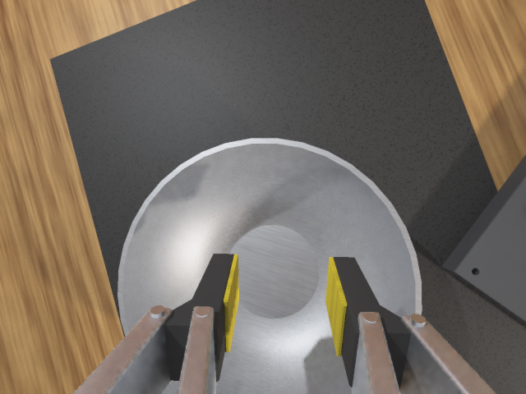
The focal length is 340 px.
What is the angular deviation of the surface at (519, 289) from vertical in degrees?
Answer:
approximately 90 degrees
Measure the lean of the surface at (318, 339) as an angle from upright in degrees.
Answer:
approximately 53 degrees
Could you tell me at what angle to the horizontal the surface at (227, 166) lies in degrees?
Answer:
approximately 69 degrees
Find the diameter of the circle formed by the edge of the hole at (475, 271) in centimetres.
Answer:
approximately 0.4 centimeters
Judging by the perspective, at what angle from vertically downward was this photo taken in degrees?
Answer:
approximately 8 degrees
